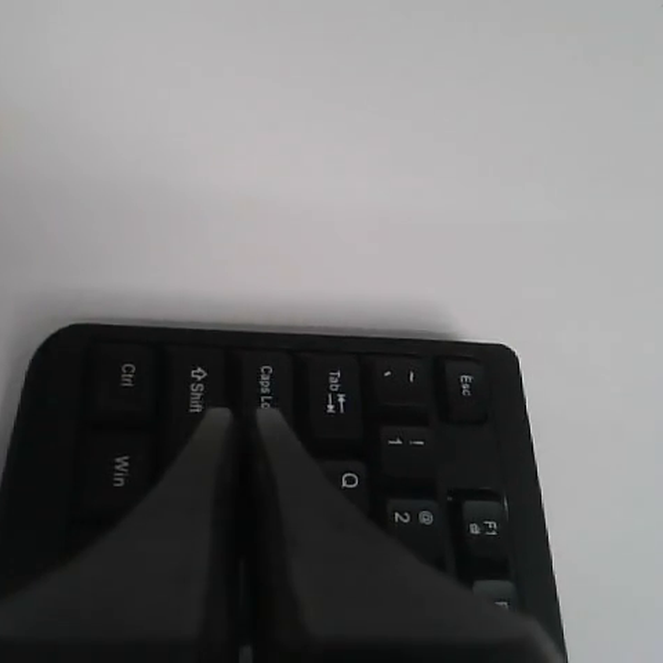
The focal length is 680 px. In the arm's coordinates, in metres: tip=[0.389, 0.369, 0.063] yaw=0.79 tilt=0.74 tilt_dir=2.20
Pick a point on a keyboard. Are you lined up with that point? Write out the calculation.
Keyboard: pixel (415, 427)
Where the gripper would land if it went straight down: (195, 522)
Offset right in the picture: about 0.057 m
Offset up in the picture: about 0.024 m
Picture right, in the arm's axes = (cos(yaw), sin(yaw)) = (cos(0.79), sin(0.79)) = (0.704, 0.710)
Picture up, in the arm's axes = (-sin(yaw), cos(yaw)) = (-0.710, 0.704)
Move = offset right * picture right + offset up * picture up = 0.057 * (0.704, 0.710) + 0.024 * (-0.710, 0.704) = (0.023, 0.057) m
New position = tip + move = (0.389, 0.369) + (0.023, 0.057) = (0.412, 0.426) m
Distance to move = sqrt(0.023^2 + 0.057^2) = 0.061 m
Lined up (within 0.02 m)? 0.061 >= 0.02, so no
